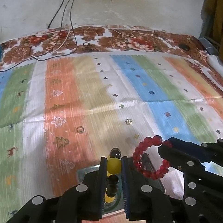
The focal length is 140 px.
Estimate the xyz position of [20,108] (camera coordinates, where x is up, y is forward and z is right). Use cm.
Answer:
(1.8, 39.3, -29.3)

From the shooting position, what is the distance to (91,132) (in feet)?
1.195

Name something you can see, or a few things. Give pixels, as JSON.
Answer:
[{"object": "ring", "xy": [79, 130]}, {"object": "red bead bracelet", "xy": [148, 157]}]

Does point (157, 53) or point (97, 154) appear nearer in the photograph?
point (97, 154)

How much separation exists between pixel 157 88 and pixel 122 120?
0.779 feet

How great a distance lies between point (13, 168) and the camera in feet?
0.836

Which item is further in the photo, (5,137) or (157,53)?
(157,53)

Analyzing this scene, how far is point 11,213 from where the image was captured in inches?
7.08

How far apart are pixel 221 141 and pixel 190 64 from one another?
86.9cm

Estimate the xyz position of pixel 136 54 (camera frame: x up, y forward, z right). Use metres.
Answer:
(0.325, 0.758, 0.138)

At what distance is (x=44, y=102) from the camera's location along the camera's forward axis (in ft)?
1.382

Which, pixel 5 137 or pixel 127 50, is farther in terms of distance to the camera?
pixel 127 50

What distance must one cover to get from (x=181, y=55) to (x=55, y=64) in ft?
2.711

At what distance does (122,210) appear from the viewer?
0.184m

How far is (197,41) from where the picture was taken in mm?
974

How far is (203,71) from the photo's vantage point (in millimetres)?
784

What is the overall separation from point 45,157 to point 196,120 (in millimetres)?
485

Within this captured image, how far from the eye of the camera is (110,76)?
0.553 metres
